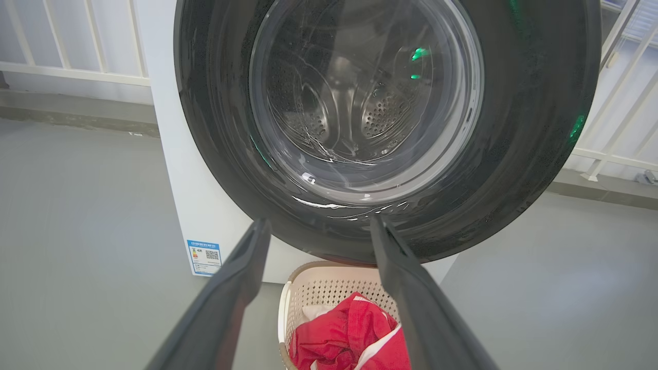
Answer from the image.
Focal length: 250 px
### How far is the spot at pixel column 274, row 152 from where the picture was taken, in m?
0.401 meters

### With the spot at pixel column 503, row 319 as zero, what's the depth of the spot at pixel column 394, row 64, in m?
-0.224 meters

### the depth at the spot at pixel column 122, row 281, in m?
0.542 meters

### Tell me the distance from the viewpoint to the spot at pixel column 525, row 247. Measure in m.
0.825 meters

